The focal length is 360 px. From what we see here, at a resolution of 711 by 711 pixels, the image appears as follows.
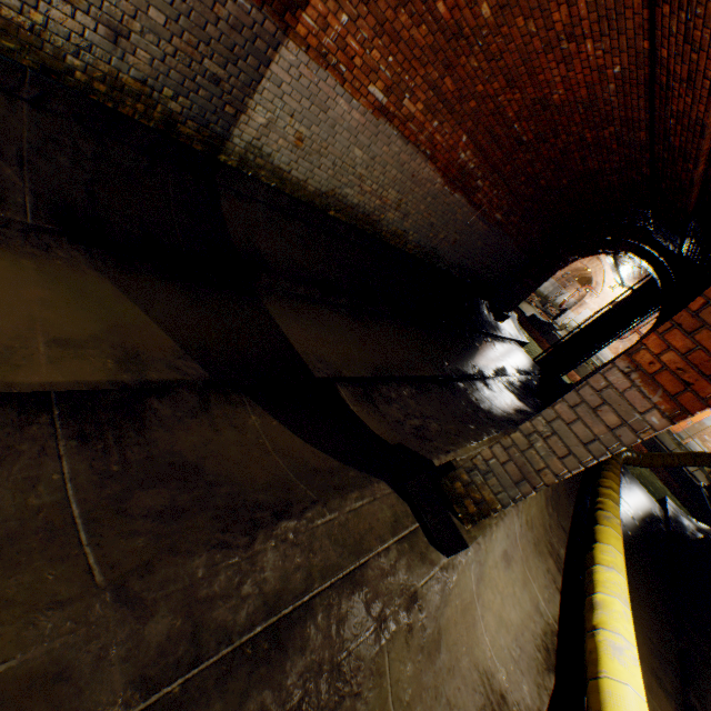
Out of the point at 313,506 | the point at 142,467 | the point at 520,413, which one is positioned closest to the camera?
the point at 142,467

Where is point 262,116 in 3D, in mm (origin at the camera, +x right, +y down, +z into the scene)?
(-1153, -2975, 4418)

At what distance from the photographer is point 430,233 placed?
26.2 feet

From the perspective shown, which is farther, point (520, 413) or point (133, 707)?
point (520, 413)

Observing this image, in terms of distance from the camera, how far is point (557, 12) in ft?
13.9

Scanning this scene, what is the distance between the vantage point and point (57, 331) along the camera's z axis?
2525 mm

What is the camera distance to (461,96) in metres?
5.39

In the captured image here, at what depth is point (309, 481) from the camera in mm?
2609

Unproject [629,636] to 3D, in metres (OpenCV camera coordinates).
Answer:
(2.53, 2.59, 3.29)

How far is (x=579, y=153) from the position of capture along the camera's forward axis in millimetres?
7039

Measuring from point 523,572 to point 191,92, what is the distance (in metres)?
6.33

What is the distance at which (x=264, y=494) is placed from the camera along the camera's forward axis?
2.32m

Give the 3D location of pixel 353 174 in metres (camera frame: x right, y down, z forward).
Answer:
(-0.03, -2.92, 5.76)

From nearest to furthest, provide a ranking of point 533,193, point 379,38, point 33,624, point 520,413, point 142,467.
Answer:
1. point 33,624
2. point 142,467
3. point 379,38
4. point 520,413
5. point 533,193

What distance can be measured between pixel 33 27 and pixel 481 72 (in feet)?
16.9

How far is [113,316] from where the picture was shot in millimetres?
2910

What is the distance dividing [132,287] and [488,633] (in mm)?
4296

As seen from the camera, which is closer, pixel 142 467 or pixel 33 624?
pixel 33 624

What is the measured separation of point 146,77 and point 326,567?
4774 mm

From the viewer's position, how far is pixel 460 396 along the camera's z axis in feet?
19.9

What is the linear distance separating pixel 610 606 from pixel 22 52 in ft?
24.6

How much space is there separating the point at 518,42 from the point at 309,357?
4.96m

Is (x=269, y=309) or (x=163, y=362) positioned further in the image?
(x=269, y=309)
